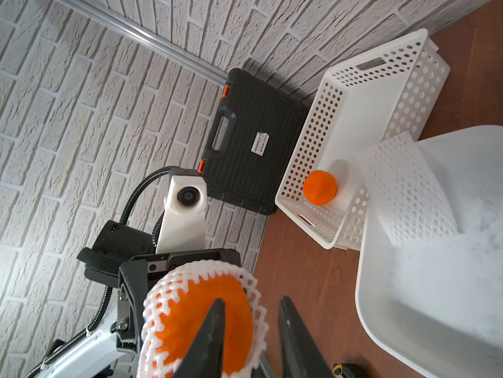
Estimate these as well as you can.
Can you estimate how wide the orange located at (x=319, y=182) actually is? Approximately 72mm
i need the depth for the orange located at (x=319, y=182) Approximately 470mm
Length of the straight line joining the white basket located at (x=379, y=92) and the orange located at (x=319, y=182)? Approximately 213mm
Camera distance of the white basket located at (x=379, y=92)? Approximately 448mm
